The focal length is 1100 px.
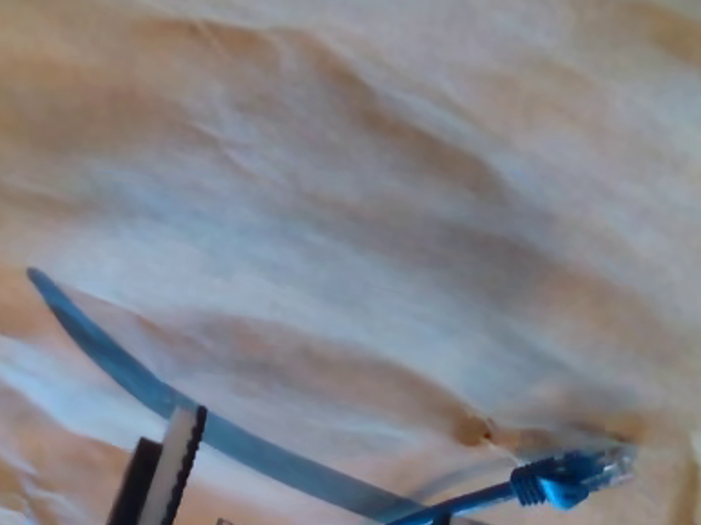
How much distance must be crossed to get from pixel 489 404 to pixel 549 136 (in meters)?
0.113

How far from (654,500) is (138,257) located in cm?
17.8

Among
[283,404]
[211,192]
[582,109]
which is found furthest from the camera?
[283,404]

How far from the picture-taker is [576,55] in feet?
0.783

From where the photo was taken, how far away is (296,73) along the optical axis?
266mm

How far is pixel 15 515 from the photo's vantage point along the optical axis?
0.503m

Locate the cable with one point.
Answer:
(432, 511)

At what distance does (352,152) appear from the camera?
28.1 centimetres

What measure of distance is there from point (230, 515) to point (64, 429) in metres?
0.077

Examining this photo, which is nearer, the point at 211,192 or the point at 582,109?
the point at 582,109

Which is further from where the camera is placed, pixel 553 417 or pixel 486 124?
pixel 553 417

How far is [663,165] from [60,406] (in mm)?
266

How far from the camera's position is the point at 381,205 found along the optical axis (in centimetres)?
29.2

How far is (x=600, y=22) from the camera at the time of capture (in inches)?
9.09

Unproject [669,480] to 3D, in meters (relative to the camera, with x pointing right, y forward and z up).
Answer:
(0.096, 0.341, -0.066)

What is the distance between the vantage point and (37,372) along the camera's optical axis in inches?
16.40

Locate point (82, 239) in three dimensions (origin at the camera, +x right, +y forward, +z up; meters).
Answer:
(-0.085, 0.347, 0.007)

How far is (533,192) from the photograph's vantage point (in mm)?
272
